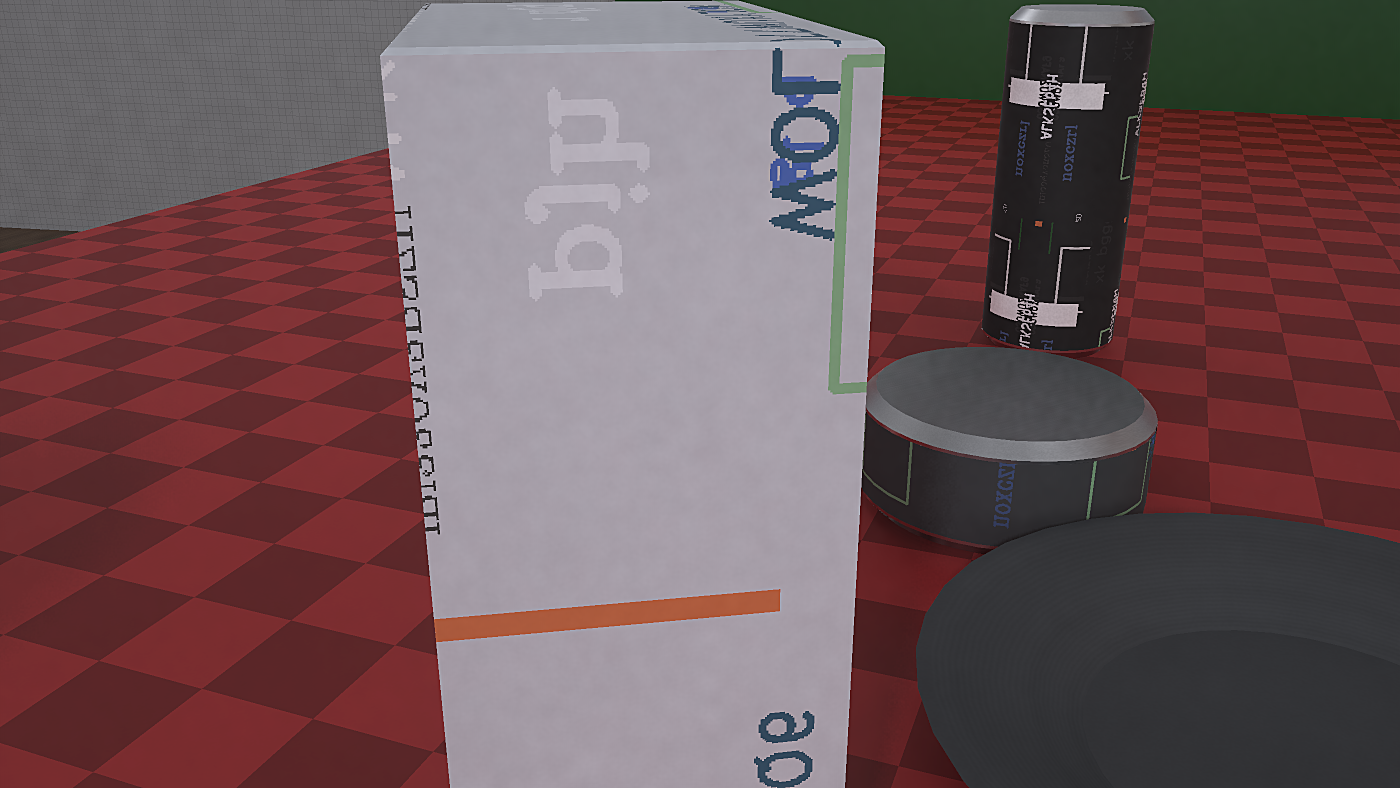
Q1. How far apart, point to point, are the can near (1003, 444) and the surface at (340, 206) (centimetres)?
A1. 54.3 cm

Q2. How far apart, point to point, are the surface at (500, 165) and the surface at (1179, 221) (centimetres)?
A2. 64.8 cm

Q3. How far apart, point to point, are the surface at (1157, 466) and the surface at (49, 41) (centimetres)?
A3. 335.3 cm

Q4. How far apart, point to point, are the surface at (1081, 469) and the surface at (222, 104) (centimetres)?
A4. 309.2 cm

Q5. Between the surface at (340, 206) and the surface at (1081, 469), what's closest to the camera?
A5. the surface at (1081, 469)

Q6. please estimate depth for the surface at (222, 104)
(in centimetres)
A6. 301.0 cm

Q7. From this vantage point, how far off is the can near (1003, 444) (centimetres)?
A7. 31.6 cm

